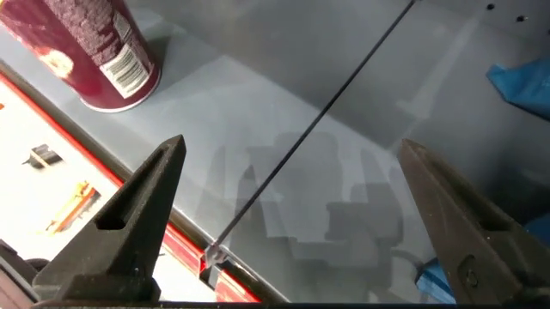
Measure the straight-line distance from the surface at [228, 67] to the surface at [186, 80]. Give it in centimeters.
3.8 centimeters
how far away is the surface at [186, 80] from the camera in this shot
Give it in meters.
0.244 meters
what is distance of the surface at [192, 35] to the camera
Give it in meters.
0.267 meters
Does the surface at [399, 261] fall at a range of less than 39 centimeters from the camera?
Yes
